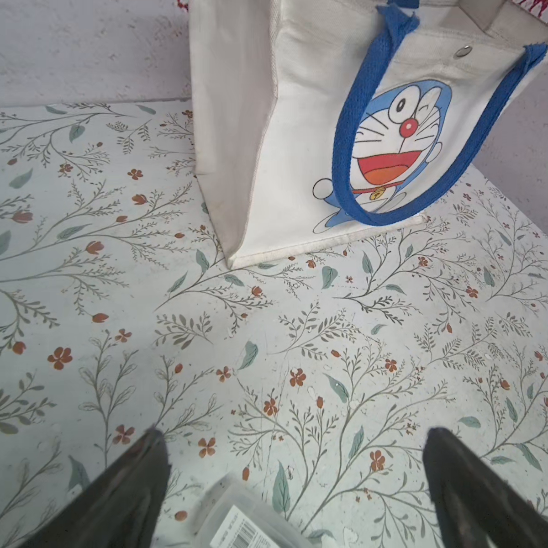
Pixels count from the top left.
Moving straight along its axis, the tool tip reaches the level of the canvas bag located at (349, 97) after 17.8 centimetres.
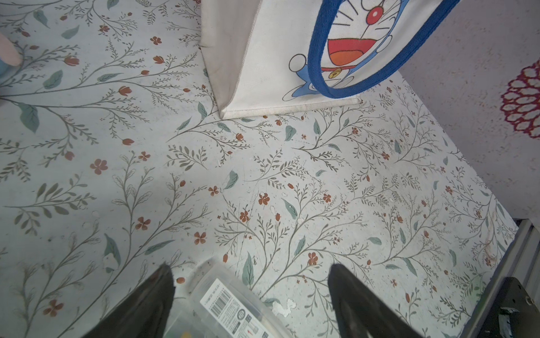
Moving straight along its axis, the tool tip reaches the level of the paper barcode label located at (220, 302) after 4.6 centimetres.
